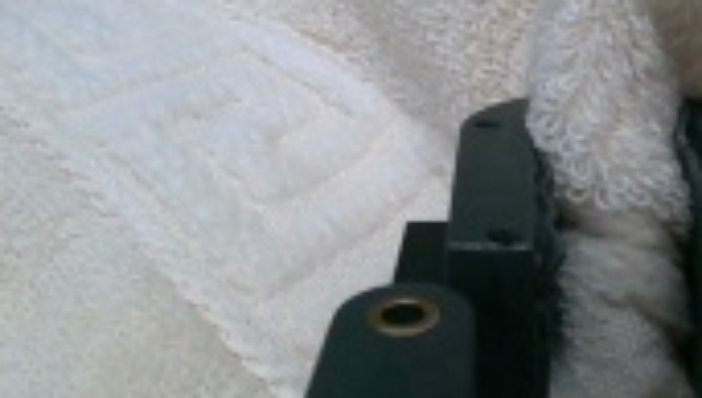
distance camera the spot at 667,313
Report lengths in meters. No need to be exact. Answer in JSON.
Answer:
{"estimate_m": 0.09}
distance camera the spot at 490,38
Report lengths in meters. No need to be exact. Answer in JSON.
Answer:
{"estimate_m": 0.12}
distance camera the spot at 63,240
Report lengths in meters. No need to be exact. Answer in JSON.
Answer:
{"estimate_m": 0.12}
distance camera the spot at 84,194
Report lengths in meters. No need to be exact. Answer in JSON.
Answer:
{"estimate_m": 0.12}
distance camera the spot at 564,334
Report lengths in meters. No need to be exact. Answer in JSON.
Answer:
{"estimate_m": 0.09}
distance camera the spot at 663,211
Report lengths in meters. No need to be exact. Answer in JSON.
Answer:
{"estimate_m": 0.09}
